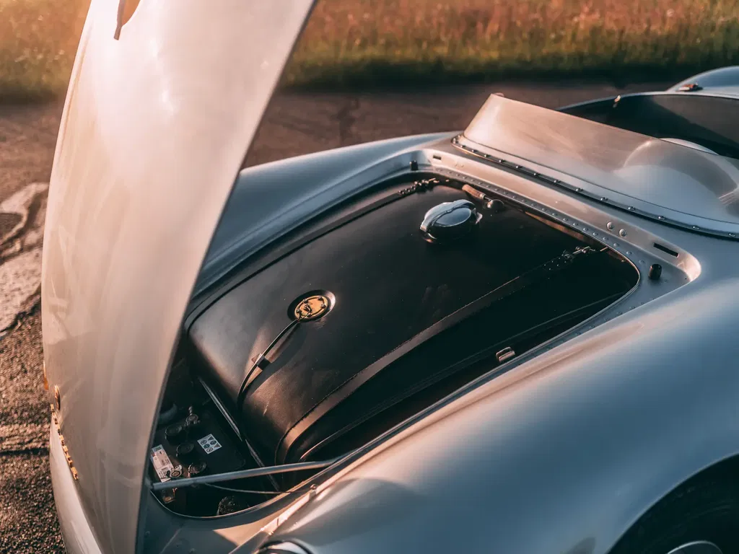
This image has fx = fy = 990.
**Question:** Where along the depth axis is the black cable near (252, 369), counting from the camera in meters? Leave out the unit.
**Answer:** 1.68

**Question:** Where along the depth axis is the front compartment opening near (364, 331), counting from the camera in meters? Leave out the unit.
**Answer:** 1.67

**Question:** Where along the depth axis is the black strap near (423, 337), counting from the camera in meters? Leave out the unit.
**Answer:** 1.64

